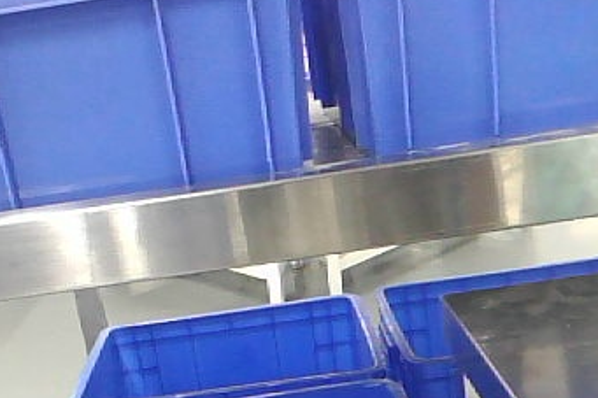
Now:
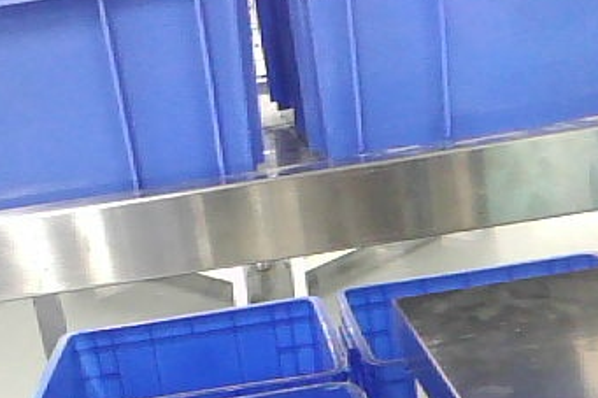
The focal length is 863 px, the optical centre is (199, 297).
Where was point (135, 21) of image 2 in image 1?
[189, 20]
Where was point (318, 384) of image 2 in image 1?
[357, 381]
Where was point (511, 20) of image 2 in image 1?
[562, 18]
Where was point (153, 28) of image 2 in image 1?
[206, 27]
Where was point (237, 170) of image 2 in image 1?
[286, 167]
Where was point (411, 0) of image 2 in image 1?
out of view
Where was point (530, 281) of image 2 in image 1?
[579, 279]
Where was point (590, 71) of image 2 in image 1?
out of view
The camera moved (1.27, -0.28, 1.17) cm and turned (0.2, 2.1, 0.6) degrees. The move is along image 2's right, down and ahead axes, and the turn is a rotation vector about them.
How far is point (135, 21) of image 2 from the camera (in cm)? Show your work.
In image 1: (189, 20)
Lens distortion: small
Without the rotation = (189, 20) rotated by (-0.2, -2.1, -0.6) degrees = (154, 23)
Disparity in x = 154 - 135 = 19 px
Pixels from centre = 154 - 199 = -45 px
Depth = (focal length · move right - pixels from centre · move ahead) / disparity = (863 · 1.27 - (-45) · 1.17) / 19 = (1096.01 - (-52.65)) / 19 = 1148.66 / 19 = 60.5 cm
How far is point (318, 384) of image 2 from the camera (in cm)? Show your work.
In image 1: (357, 381)
Lens distortion: small
Without the rotation = (357, 381) rotated by (-0.2, -2.1, -0.6) degrees = (325, 382)
Disparity in x = 325 - 318 = 7 px, too small to triangulate
Depth ≈ 108.6 cm
